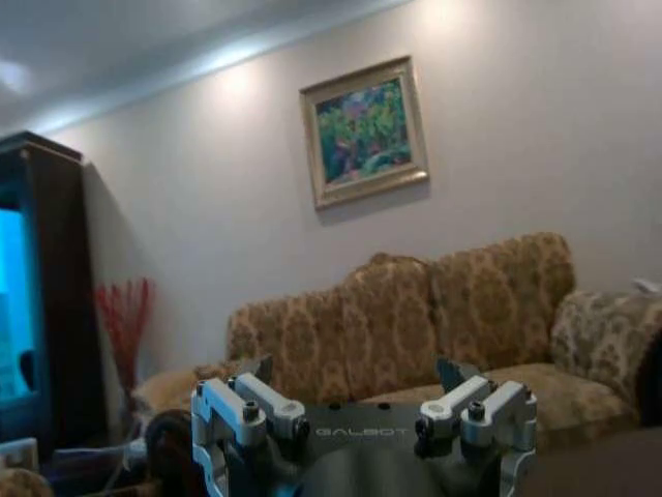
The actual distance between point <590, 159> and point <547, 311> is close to 88.3 centimetres.
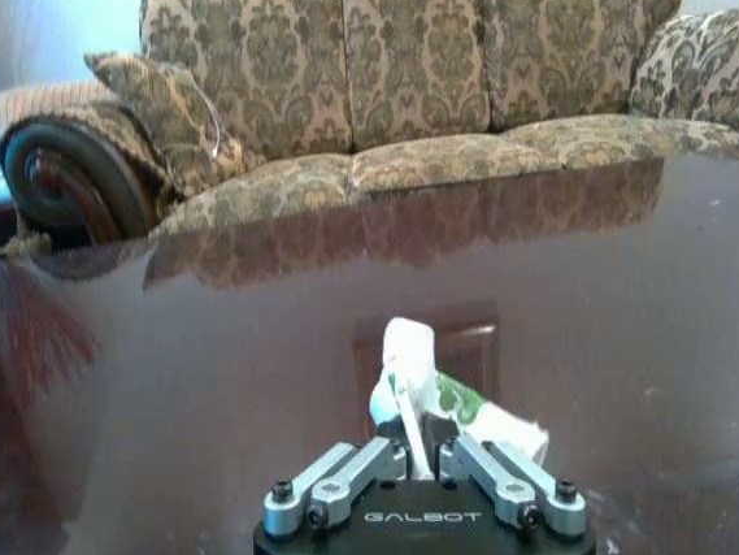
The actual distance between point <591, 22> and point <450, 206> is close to 128.6 centimetres.
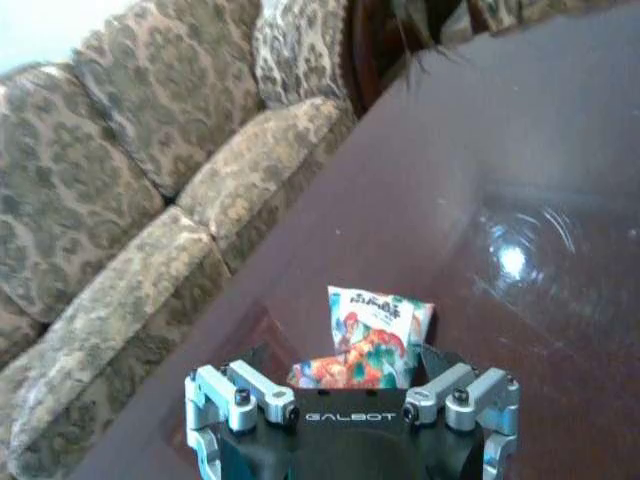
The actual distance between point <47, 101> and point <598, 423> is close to 153.3 centimetres.
